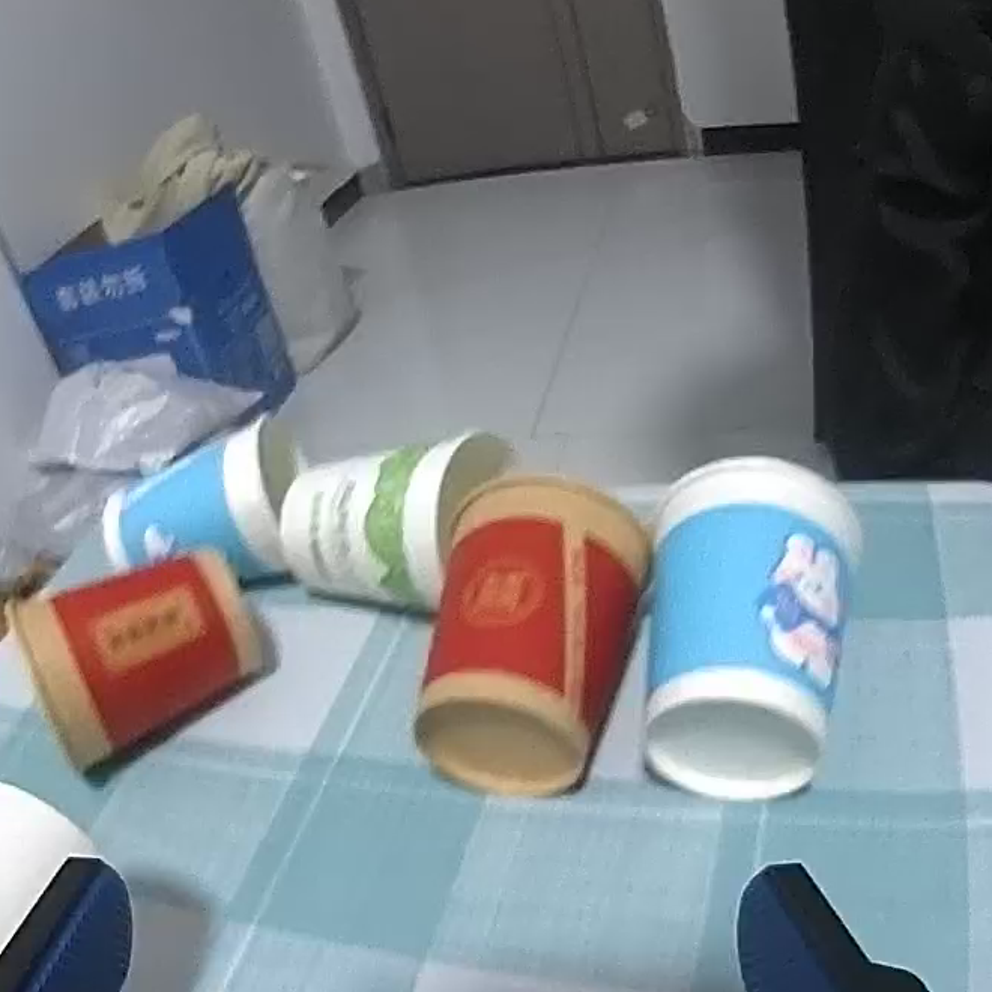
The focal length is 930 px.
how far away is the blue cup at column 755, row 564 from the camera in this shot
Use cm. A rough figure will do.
26cm
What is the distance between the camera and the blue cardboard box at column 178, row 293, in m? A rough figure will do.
1.29m
